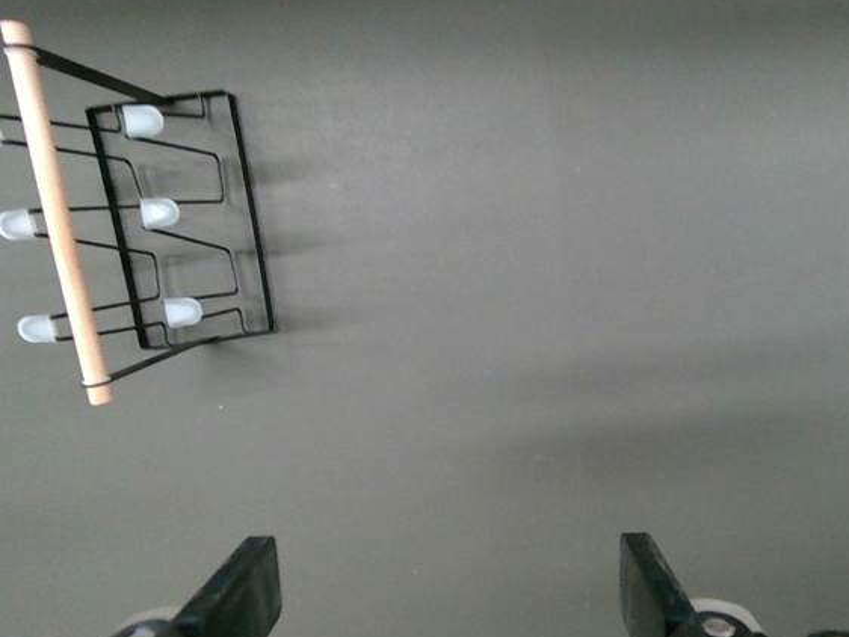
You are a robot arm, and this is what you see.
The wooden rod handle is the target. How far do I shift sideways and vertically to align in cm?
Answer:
Left 27.7 cm; up 5.8 cm
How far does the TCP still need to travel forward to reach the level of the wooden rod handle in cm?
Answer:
25.1 cm
